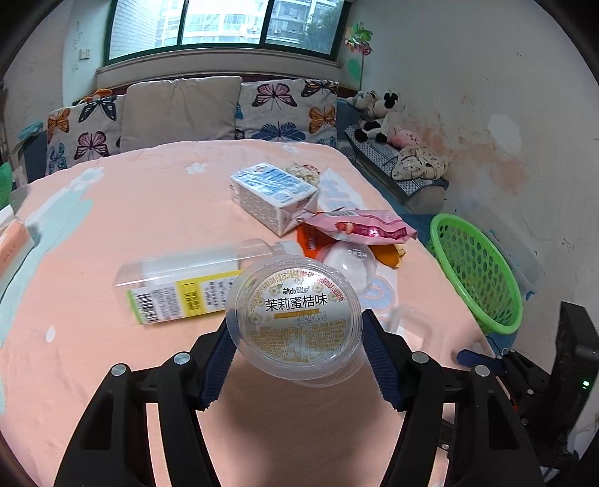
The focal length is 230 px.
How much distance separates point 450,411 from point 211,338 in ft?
0.777

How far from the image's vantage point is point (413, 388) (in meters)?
0.062

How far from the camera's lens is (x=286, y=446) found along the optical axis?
12.6 cm

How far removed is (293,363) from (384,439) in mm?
131

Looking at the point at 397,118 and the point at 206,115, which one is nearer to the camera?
the point at 206,115

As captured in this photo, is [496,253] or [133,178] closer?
[133,178]

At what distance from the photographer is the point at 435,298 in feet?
0.836

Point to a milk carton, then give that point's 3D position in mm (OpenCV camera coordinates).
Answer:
[273, 197], at (-28, -65, 253)

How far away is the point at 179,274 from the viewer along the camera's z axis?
0.153 metres

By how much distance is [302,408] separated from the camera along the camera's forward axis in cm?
15.1

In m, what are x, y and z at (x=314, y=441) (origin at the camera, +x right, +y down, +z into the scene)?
(0.012, 0.142, 0.132)

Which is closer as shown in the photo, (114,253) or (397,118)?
(114,253)

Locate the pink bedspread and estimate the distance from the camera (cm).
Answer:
(131, 225), 24.6 cm

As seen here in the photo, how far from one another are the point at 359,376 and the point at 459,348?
14.1 centimetres

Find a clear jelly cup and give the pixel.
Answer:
[294, 318]

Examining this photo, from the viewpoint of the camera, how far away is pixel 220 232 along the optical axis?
0.267 meters

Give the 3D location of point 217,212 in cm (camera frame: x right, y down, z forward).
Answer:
(-10.8, -5.7, 29.1)

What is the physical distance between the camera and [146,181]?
1.039 feet

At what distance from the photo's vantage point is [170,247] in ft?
0.773

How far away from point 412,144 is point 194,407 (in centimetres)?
131.0
